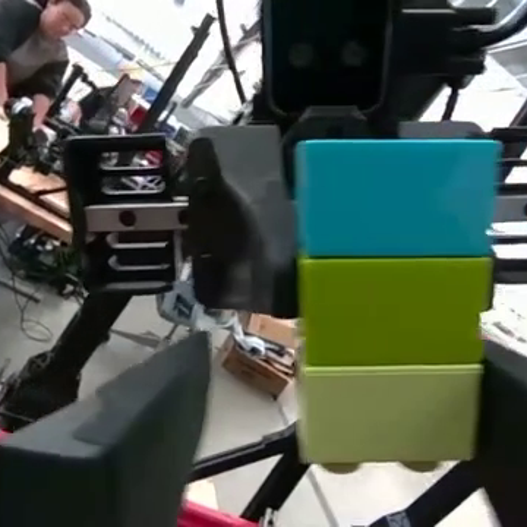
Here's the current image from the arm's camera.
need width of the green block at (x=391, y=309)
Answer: Roughly 2.0cm.
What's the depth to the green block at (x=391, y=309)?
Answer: Roughly 8.7cm.
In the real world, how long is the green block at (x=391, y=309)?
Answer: Roughly 3.3cm.
